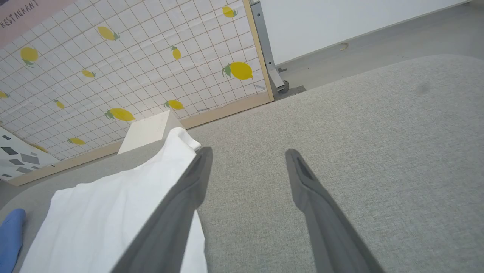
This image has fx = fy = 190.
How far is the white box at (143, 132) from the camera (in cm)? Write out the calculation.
Actual size ≈ 25.7 cm
Endpoints: (124, 139), (178, 120)
Size in the image = √((178 − 124)² + (139 − 120)²) = 57 px
Distance = focal length × actual size ÷ size in the image = 190 × 25.7 ÷ 57 = 85.7 cm
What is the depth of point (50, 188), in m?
0.384
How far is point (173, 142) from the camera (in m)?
0.263
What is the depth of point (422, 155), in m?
0.183
